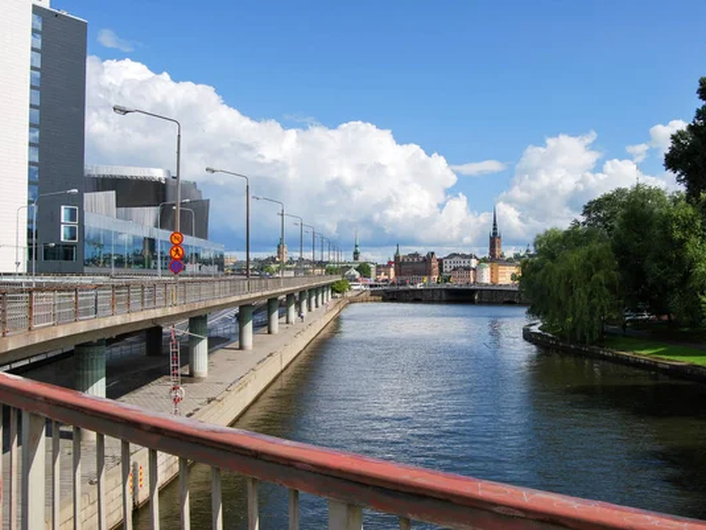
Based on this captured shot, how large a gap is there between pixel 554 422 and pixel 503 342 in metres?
37.4

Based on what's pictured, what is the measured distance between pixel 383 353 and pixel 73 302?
41.3 meters

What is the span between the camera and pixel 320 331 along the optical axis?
7914cm

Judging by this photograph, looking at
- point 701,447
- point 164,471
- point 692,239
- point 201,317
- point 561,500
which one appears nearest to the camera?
point 561,500

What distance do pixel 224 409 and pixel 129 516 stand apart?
86.8ft

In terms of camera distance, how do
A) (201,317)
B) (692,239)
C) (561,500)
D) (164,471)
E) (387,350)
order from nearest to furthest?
(561,500) < (164,471) < (201,317) < (692,239) < (387,350)

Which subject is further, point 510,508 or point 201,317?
point 201,317

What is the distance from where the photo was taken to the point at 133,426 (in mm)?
3229

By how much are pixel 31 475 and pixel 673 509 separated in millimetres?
20700

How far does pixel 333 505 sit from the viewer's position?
2698 mm

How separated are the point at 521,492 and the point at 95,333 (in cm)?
2070

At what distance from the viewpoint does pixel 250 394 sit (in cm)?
3509

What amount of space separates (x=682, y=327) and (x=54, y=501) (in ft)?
221

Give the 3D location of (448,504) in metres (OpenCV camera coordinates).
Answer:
(0.34, 0.85, 2.48)

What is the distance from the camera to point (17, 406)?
3698 mm

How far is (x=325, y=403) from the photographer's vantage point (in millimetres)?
35444

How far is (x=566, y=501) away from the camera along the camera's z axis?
2.29m

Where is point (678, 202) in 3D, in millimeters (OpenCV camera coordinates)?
(25460, -4844, 54600)

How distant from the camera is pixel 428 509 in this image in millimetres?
2518

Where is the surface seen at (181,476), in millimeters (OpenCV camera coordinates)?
(-773, 951, 3160)

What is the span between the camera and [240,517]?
17.8m

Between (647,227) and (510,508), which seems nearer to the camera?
(510,508)
